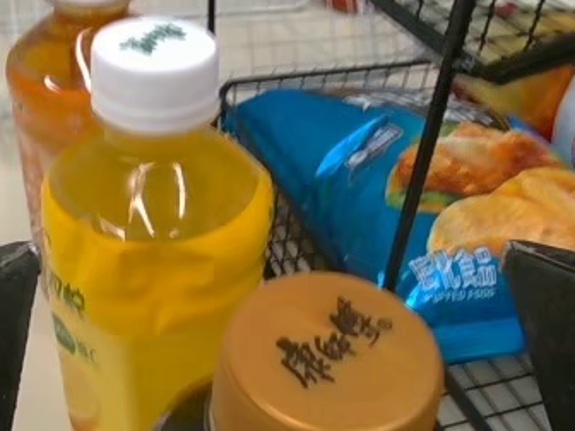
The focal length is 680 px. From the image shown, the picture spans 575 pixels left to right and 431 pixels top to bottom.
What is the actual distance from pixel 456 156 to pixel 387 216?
4.0 cm

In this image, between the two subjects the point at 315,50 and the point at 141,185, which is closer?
the point at 141,185

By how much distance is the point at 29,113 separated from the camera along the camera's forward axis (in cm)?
21.0

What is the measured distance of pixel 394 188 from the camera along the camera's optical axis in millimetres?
256

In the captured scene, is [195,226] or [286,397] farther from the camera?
[195,226]

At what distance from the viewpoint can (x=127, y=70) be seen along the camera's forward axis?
14.1cm

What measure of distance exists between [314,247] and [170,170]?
0.125 metres

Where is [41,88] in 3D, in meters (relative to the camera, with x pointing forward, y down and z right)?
(0.204, -0.040, -0.078)

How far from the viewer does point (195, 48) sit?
149 millimetres

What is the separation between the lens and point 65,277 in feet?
0.538

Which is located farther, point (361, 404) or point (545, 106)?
point (545, 106)

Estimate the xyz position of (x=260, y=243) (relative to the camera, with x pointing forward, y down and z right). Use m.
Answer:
(0.171, 0.007, -0.007)

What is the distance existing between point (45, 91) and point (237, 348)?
15.0cm

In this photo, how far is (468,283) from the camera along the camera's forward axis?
0.776 feet

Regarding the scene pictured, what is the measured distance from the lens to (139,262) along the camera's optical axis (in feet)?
0.505

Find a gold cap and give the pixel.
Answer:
(326, 375)

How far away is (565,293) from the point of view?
3.49 inches

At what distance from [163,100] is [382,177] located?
0.133 metres
